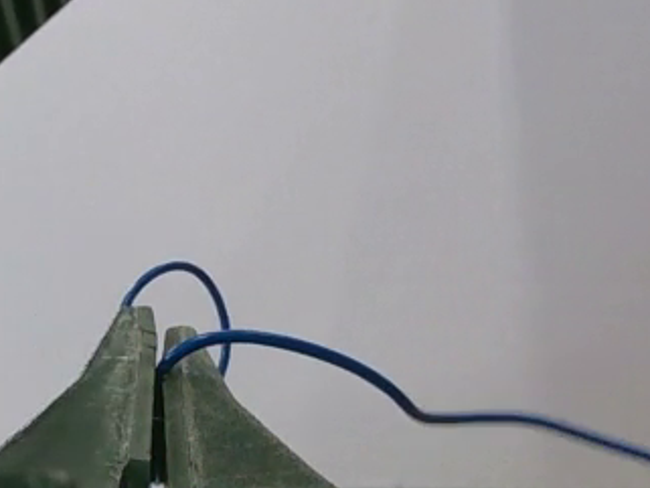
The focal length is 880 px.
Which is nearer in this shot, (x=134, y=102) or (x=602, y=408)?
(x=134, y=102)

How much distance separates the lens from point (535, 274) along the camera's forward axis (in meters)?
0.80

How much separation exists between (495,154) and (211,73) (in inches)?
10.23

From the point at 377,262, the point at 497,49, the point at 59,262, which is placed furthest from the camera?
the point at 497,49

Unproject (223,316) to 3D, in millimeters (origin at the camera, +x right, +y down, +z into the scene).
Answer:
(-86, 61, 727)

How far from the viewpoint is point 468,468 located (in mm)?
765

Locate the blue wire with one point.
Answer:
[547, 424]

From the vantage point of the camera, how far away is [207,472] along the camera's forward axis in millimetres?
82

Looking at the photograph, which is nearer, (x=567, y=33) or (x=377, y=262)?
(x=377, y=262)

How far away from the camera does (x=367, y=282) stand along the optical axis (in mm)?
765

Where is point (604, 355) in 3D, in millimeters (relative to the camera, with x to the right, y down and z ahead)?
(234, 95, 807)

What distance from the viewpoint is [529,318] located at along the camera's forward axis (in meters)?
0.80

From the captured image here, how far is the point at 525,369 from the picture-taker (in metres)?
0.79

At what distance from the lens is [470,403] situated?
773 millimetres

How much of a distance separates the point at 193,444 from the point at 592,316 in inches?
29.86

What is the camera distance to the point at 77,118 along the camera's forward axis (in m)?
0.72

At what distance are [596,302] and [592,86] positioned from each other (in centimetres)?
19.5

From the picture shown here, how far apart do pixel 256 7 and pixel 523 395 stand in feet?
1.33
